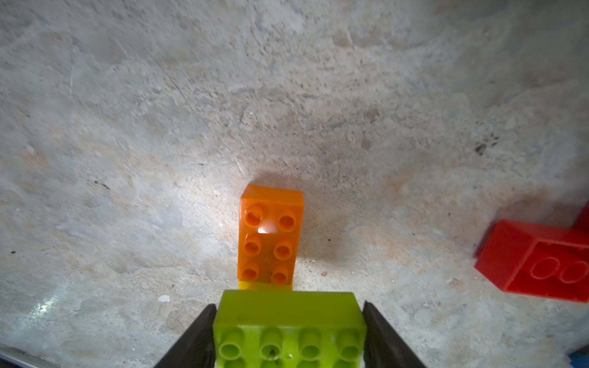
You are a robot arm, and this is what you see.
<question>What's the depth to the spot at pixel (476, 74) (cm)?</question>
<answer>10.2cm.</answer>
<question>Check whether the distance from the camera to the spot at pixel (332, 202) is below 20cm. Write 1 for yes and 0 for no.</question>
<answer>1</answer>
<question>Report the depth value at the spot at pixel (401, 328). I need it in cm.</question>
<answer>15.5cm.</answer>
<question>Check which of the spot at pixel (496, 302) and the spot at pixel (331, 66) is farther from the camera.</question>
<answer>The spot at pixel (496, 302).</answer>
